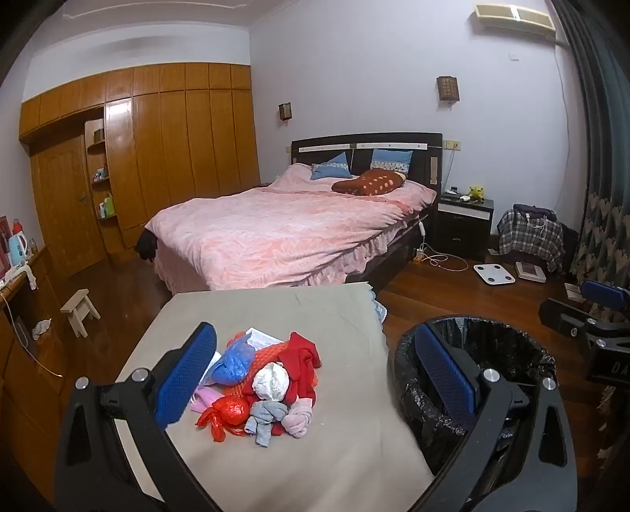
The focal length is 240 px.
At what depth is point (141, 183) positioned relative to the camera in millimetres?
2352

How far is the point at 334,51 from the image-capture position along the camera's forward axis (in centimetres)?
208.6

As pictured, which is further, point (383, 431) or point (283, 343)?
point (283, 343)

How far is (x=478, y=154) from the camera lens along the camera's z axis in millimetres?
1664

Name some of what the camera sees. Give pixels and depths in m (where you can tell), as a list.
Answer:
- knotted red bag (232,412): 0.279 m
- small wooden stool (80,309)
- pink sock (299,419): 0.283 m
- plaid-covered bag (531,236)
- grey sock (265,419): 0.280 m
- beige-covered table (335,464): 0.233 m

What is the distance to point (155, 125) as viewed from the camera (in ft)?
7.338

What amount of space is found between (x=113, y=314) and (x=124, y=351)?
0.589 m

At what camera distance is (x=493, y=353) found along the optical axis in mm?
418

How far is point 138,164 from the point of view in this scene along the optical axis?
2242 mm

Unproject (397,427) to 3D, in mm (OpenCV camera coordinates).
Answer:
(117, 246, 275)

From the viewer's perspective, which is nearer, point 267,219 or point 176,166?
point 267,219

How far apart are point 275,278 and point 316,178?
1849mm

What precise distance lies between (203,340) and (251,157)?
398.2 cm

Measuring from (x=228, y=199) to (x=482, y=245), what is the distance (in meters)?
2.175

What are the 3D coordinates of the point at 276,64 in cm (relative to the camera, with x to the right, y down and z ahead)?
(-59.6, -285.5, 267.5)

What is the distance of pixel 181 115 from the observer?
8.066 ft

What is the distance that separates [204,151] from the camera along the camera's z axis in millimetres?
2920

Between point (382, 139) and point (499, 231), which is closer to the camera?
point (499, 231)
